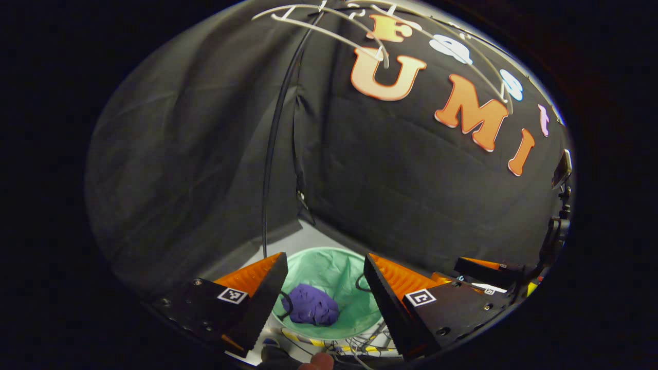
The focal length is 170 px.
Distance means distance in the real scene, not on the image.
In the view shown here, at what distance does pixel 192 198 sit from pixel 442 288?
27.03 inches

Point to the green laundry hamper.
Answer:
(333, 267)

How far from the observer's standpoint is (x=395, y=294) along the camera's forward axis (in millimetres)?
76

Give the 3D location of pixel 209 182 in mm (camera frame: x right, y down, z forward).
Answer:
(-447, -19, 503)

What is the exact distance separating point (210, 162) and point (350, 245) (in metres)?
0.886

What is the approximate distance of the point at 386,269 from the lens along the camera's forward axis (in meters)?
0.111

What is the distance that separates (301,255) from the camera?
430mm

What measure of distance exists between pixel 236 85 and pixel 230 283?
66.8cm

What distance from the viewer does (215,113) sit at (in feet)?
1.377

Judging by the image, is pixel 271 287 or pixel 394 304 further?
pixel 271 287

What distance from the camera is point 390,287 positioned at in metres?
0.085

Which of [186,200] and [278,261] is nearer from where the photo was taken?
[278,261]

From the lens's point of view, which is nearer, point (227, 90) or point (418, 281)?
point (418, 281)

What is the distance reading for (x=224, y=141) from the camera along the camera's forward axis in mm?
498

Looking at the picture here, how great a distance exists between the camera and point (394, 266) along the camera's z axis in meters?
0.114

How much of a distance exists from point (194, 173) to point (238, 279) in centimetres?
55.1

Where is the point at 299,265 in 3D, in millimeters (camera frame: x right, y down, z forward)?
(-88, 274, 449)

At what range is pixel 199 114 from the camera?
1.187 feet
